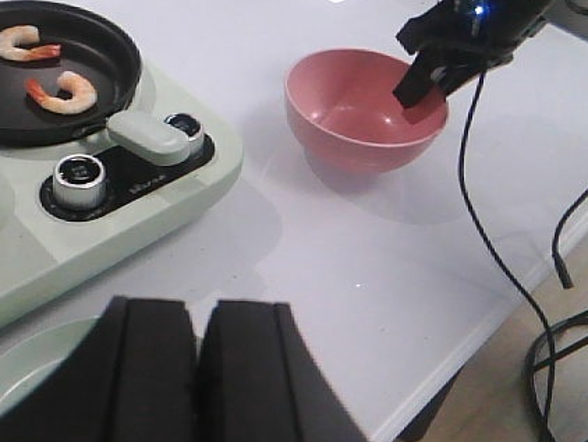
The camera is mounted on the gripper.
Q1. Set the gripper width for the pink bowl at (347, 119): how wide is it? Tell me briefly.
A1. Somewhere near 5.3 inches.

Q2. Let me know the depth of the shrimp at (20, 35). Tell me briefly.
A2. I'd say 22.1 inches.

